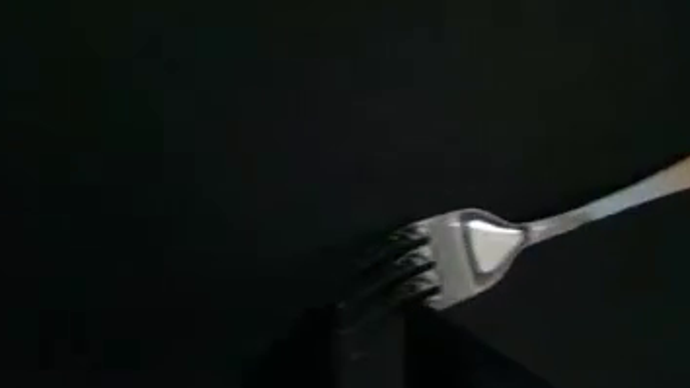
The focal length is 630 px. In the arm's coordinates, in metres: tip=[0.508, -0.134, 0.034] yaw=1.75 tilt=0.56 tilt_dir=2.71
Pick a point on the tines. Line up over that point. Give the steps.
Tines: pixel (408, 270)
Going straight down, the gripper lands at: (324, 328)
Offset right in the picture ≈ 0.019 m
Offset up in the picture ≈ 0.013 m
Picture right, in the arm's axes = (cos(yaw), sin(yaw)) = (cos(1.75), sin(1.75)) = (-0.178, 0.984)
Picture up, in the arm's axes = (-sin(yaw), cos(yaw)) = (-0.984, -0.178)
Move = offset right × picture right + offset up × picture up = 0.019 × (-0.178, 0.984) + 0.013 × (-0.984, -0.178) = (-0.016, 0.016) m
Target = tip + move = (0.508, -0.134) + (-0.016, 0.016) = (0.492, -0.118) m
Length of the move = √((-0.016)² + 0.016²) = 0.023 m
Lined up to begin with (within 0.02 m)? 0.023 ≥ 0.02, so no
